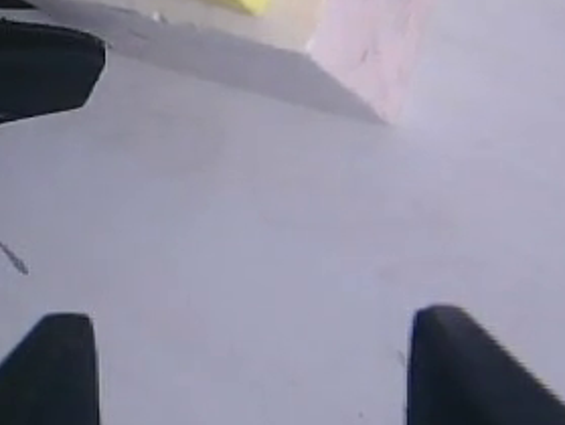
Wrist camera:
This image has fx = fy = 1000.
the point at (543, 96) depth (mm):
248
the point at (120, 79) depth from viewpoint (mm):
287
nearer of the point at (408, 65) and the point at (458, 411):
point at (458, 411)
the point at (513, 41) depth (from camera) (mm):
252
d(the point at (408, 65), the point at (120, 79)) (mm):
86
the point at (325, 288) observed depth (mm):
262
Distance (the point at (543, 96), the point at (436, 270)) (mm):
51
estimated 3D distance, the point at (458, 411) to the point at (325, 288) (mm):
163
